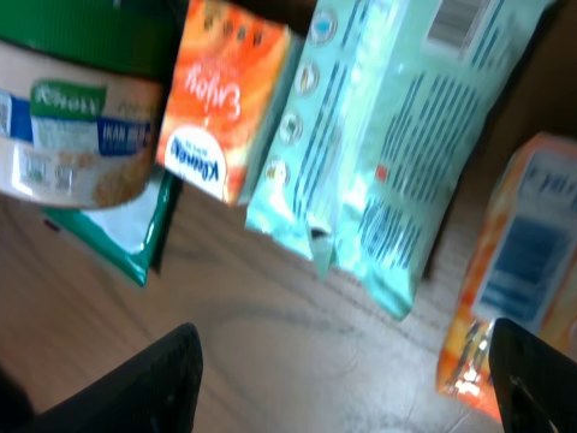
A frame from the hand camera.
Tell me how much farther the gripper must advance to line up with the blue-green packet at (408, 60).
6.7 cm
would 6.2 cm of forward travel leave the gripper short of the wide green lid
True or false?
True
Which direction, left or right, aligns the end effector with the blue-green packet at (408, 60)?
Right
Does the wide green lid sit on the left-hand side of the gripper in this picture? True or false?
True
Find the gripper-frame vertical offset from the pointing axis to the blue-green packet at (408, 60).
6.4 cm up
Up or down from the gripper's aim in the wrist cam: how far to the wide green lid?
7.2 cm up
